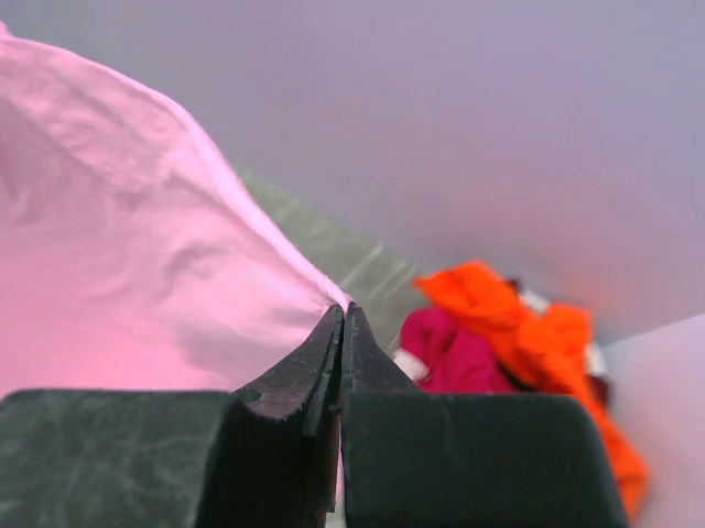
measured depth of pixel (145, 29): 0.548m
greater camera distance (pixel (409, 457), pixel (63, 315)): pixel (63, 315)
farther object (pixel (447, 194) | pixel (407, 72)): pixel (447, 194)
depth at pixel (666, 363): 0.510m
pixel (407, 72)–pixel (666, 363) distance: 0.452m
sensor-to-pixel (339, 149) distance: 0.562m
